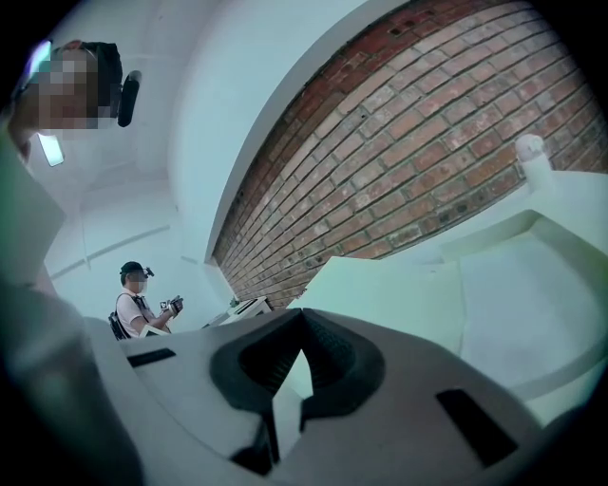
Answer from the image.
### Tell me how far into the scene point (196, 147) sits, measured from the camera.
78.2 cm.

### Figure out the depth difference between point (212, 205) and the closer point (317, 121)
40.8 cm.

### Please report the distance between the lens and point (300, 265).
73.7 cm.

